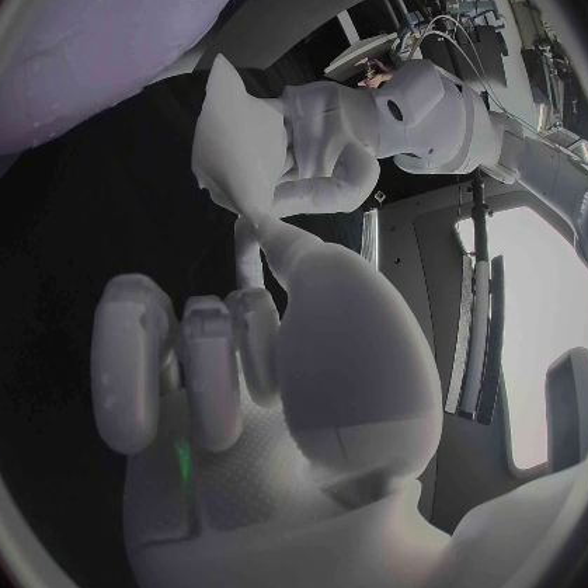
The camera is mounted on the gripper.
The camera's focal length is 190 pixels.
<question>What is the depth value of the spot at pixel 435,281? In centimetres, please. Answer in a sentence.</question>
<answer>The spot at pixel 435,281 appears at a camera distance of 145.5 cm.</answer>
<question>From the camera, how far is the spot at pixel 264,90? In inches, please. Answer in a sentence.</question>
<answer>In camera coordinates, the spot at pixel 264,90 has a depth of 36.4 in.</answer>
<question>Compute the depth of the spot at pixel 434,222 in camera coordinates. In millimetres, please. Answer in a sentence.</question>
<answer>From the viewpoint of this photo, the spot at pixel 434,222 is 1840 mm away.</answer>
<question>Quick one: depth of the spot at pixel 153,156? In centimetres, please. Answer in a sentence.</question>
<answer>In this image, the depth of the spot at pixel 153,156 is roughly 43.5 cm.</answer>
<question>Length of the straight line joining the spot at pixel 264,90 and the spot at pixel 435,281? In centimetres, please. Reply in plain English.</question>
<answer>Straight-line distance, the spot at pixel 264,90 to the spot at pixel 435,281: 185.3 cm.</answer>
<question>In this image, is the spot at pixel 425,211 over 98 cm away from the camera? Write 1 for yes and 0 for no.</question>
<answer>1</answer>
